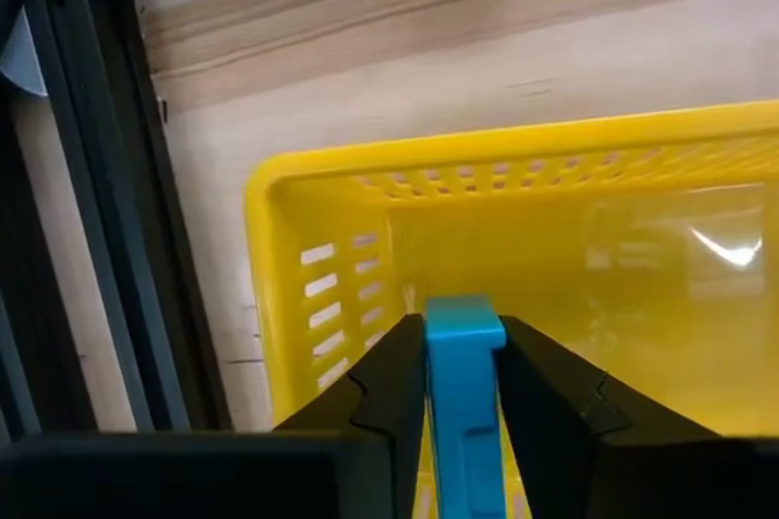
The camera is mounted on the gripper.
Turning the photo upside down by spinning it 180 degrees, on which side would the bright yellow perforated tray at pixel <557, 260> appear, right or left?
left

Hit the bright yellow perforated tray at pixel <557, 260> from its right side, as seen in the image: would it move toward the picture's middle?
yes

